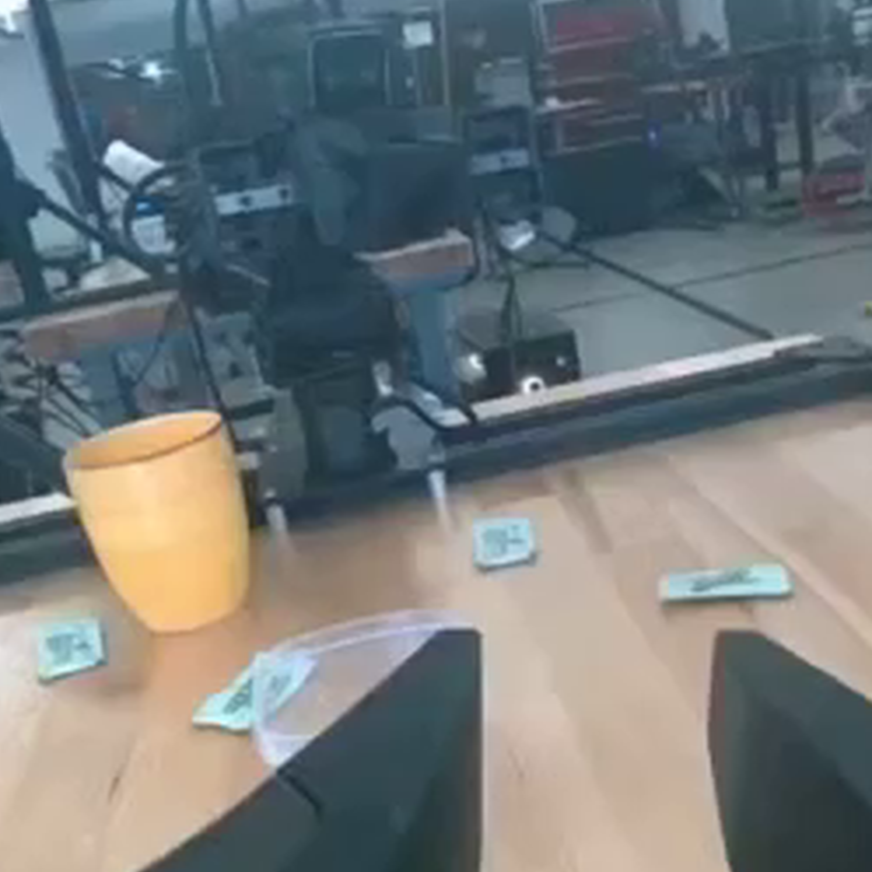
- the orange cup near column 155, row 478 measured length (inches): 4.7
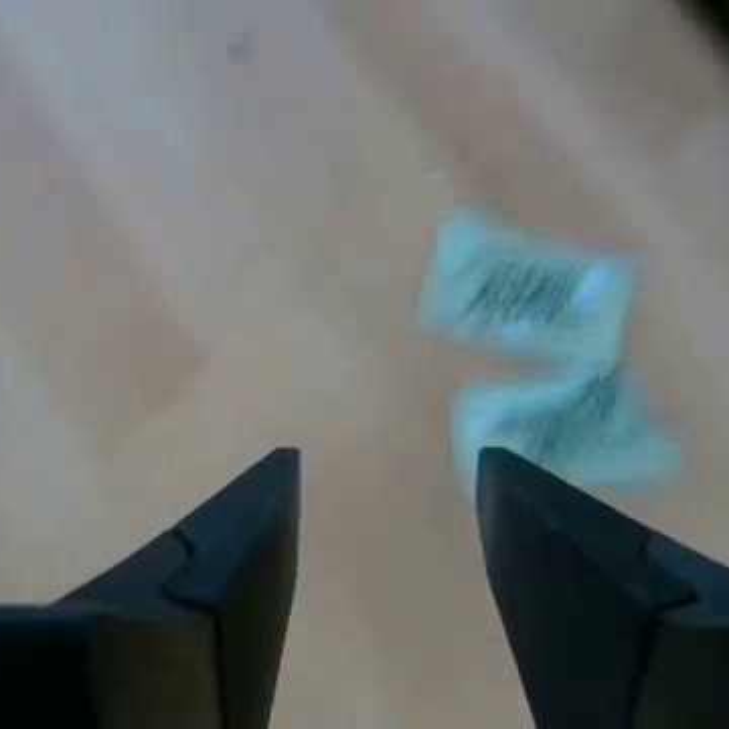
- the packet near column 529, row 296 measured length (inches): 2.3
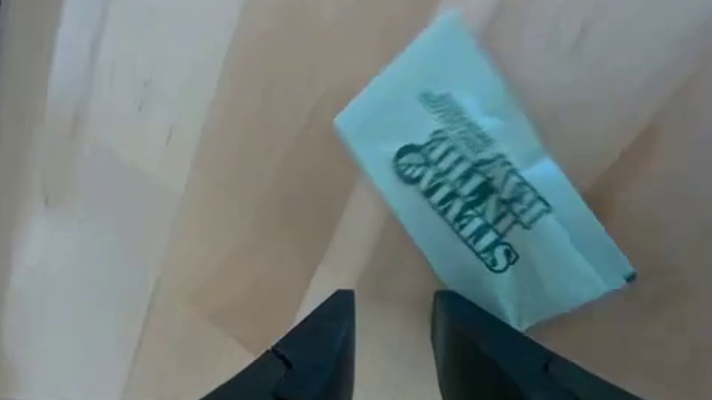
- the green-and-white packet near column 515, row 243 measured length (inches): 2.2
